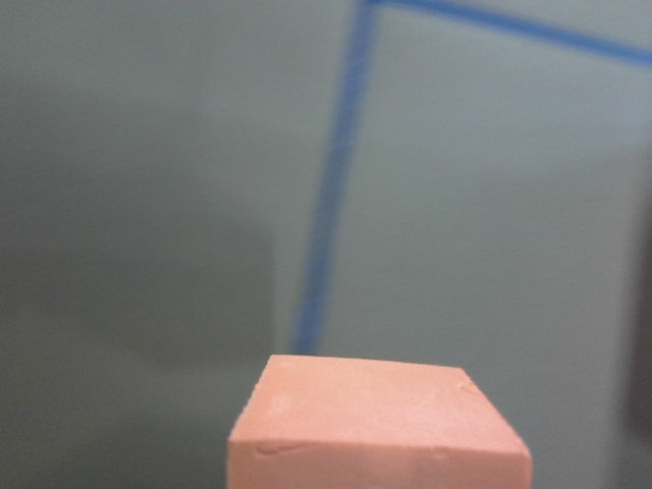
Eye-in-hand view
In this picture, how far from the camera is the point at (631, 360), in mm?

267

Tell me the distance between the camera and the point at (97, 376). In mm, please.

222

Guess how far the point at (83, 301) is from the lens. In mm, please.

222

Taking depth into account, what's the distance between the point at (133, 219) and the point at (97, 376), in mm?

76

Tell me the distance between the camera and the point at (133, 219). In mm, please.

227

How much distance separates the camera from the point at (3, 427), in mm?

216

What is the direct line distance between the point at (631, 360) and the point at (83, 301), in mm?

293

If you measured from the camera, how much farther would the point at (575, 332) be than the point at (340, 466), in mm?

167

